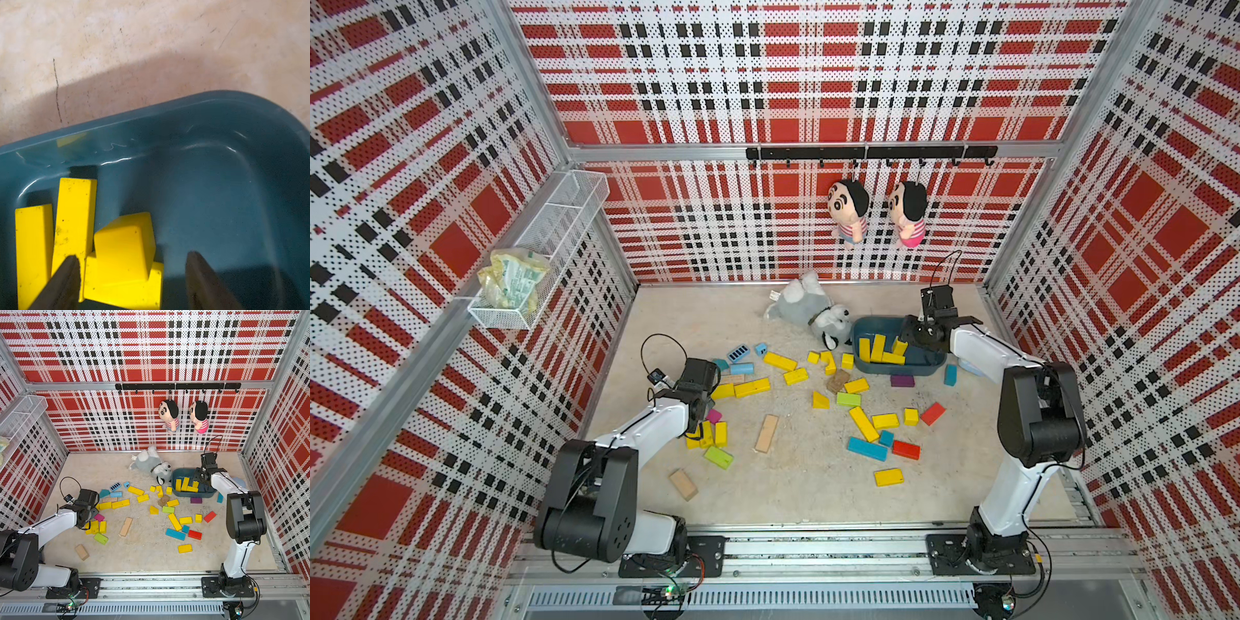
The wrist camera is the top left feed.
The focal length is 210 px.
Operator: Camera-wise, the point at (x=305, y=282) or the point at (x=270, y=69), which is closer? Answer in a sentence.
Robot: The point at (x=305, y=282) is in front.
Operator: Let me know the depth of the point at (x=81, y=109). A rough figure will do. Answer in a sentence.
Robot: Its depth is about 20cm.
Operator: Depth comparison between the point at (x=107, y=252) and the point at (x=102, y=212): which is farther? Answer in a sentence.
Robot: The point at (x=102, y=212) lies farther out.
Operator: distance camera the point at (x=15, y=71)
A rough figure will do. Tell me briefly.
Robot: Roughly 22cm from the viewpoint.
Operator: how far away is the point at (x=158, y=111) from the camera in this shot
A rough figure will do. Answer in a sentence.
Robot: That's 12cm.
